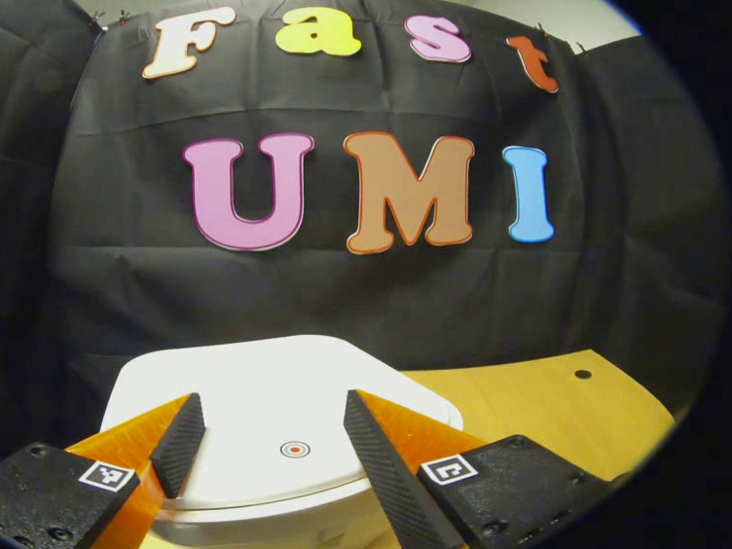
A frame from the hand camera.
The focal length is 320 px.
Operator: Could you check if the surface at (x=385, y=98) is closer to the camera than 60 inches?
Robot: Yes
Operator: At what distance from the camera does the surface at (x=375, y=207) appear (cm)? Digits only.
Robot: 66.0
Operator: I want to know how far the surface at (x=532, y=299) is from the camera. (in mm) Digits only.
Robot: 788
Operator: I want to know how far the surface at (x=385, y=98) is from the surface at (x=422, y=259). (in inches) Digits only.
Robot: 17.1
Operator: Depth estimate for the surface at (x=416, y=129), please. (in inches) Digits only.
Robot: 25.4
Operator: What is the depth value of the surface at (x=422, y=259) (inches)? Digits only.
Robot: 28.1
